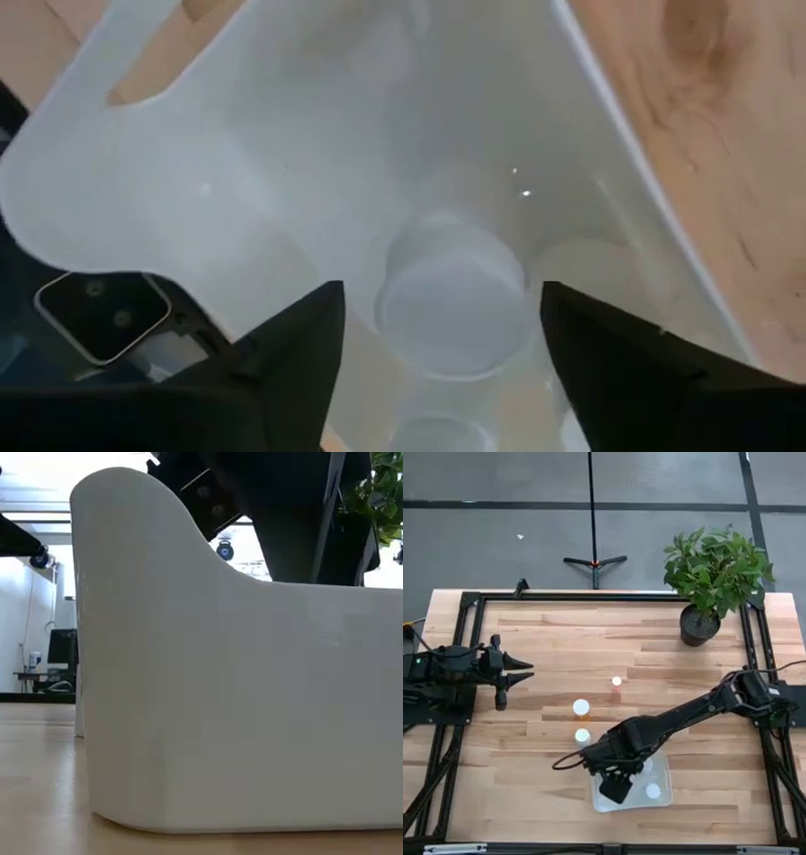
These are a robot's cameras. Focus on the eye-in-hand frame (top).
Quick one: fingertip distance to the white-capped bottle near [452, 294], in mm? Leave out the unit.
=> 16
